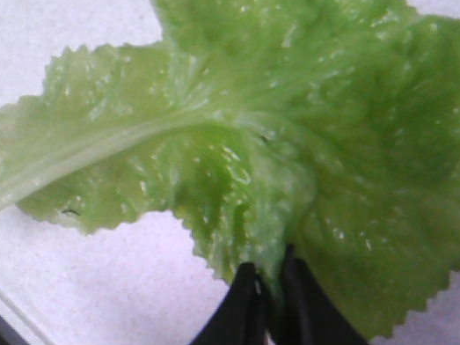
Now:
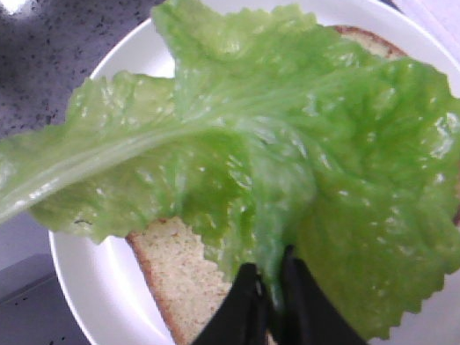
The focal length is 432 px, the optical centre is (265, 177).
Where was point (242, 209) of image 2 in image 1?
moved
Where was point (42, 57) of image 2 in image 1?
out of view
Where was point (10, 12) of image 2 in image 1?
out of view
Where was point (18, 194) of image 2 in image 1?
moved
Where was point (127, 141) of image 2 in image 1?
moved
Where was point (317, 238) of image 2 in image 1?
moved
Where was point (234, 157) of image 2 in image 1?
moved
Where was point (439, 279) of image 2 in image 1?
moved
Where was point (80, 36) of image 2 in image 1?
out of view
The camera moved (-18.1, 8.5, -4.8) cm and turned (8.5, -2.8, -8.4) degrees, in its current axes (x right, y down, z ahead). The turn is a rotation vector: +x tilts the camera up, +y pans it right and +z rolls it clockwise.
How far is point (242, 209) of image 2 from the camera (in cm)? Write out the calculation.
Match in image 1: it moved, so can't triangulate
Estimated depth ≈ 12.8 cm
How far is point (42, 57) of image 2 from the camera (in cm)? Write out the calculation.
Match in image 1: out of view, so can't triangulate
Estimated depth ≈ 21.4 cm
